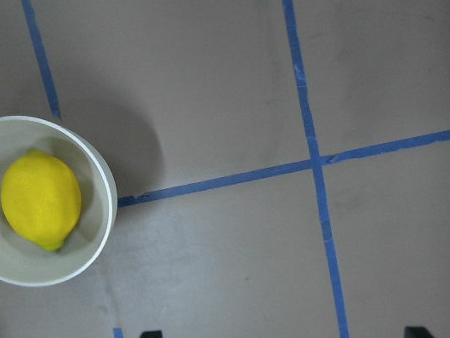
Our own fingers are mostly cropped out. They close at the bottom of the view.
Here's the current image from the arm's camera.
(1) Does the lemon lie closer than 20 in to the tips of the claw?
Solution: Yep
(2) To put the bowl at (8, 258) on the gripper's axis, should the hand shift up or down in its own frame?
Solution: down
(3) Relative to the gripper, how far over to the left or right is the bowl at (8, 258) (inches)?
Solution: left by 9.5
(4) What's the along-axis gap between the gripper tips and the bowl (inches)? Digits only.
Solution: 8.3
